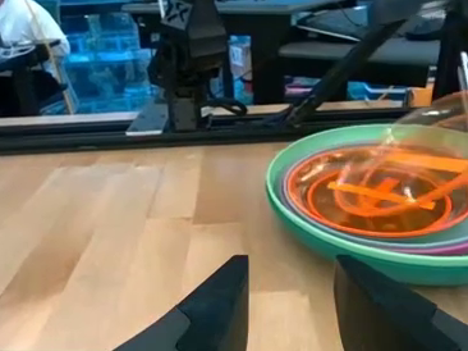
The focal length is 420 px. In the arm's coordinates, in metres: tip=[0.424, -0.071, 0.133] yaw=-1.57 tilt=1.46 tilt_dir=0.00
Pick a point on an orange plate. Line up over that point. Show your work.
Orange plate: pixel (400, 208)
Where the gripper would land: below the picture
Offset right in the picture ≈ 0.108 m
Offset up in the picture ≈ 0.209 m
Picture right, in the arm's axes = (cos(yaw), sin(yaw)) = (cos(-1.57), sin(-1.57)) = (0.001, -1.000)
Picture up, in the arm's axes = (-sin(yaw), cos(yaw)) = (1.000, 0.001)
Move = offset right · picture right + offset up · picture up = 0.108 · (0.001, -1.000) + 0.209 · (1.000, 0.001) = (0.209, -0.108) m
Goal = tip + move = (0.424, -0.071) + (0.209, -0.108) = (0.633, -0.179) m
Length of the move = √(0.209² + (-0.108)²) = 0.235 m
Already lined up (within 0.02 m)? 0.235 ≥ 0.02, so no
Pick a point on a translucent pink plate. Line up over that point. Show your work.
Translucent pink plate: pixel (467, 137)
Where the gripper would land: below the picture
Offset right in the picture ≈ 0.204 m
Offset up in the picture ≈ 0.311 m
Picture right, in the arm's axes = (cos(yaw), sin(yaw)) = (cos(-1.57), sin(-1.57)) = (0.001, -1.000)
Picture up, in the arm's axes = (-sin(yaw), cos(yaw)) = (1.000, 0.001)
Move = offset right · picture right + offset up · picture up = 0.204 · (0.001, -1.000) + 0.311 · (1.000, 0.001) = (0.311, -0.204) m
Goal = tip + move = (0.424, -0.071) + (0.311, -0.204) = (0.735, -0.275) m
Length of the move = √(0.311² + (-0.204)²) = 0.372 m
Already lined up (within 0.02 m)? 0.372 ≥ 0.02, so no
